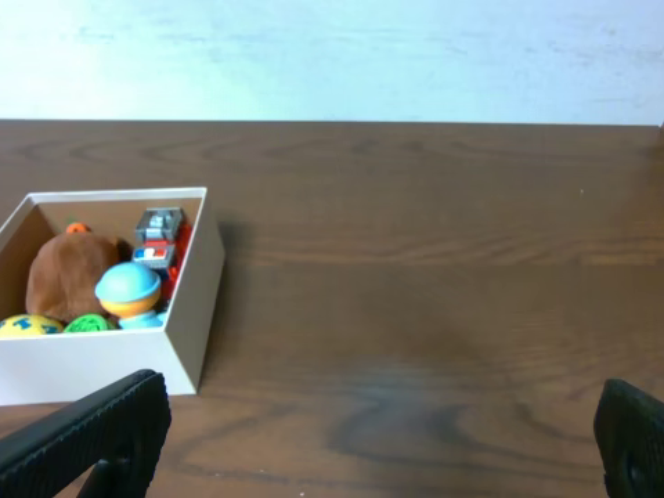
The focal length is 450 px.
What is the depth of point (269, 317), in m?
0.483
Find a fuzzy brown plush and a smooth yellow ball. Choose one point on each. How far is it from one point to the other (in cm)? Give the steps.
Fuzzy brown plush: at (76, 256), depth ≈ 42.4 cm
Smooth yellow ball: at (24, 325), depth ≈ 38.2 cm
Difference in the image plane ≈ 6.1 cm
Depth difference = 42.4 − 38.2 = 4.2 cm
Total distance = √(difference in the image plane² + depth difference²) = √(6.1² + 4.2²) = 7.4 cm
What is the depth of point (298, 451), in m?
0.383
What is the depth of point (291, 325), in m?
0.477
